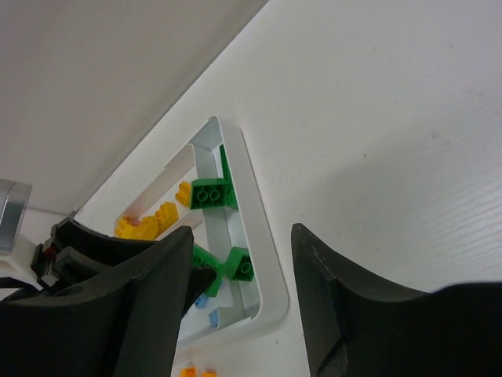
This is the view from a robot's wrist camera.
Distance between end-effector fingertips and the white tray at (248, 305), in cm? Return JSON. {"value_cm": 22}
